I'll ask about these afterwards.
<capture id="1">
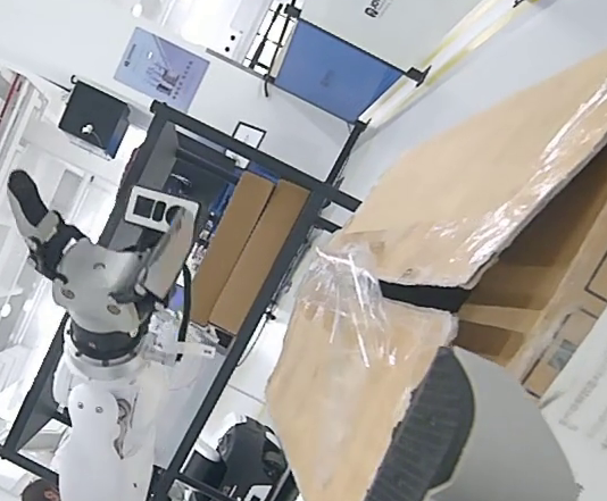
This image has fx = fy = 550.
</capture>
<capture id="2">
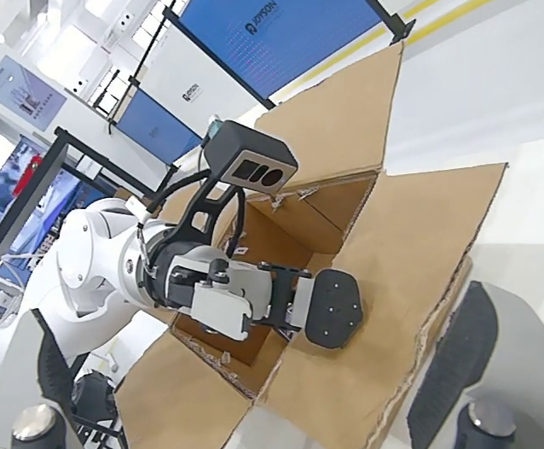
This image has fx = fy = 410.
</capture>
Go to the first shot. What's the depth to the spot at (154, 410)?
About 51.8 centimeters from the camera.

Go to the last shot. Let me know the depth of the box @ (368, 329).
Maybe 31.3 centimeters.

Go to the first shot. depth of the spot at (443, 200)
That's 31.8 centimeters.

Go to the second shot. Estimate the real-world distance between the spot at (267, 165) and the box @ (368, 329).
~14.7 centimeters

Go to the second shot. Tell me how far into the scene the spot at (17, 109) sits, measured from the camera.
I'd say 381.1 centimeters.

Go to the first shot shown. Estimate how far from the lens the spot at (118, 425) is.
It's 49.1 centimeters away.

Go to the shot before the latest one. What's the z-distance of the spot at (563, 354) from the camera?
I'd say 20.6 centimeters.

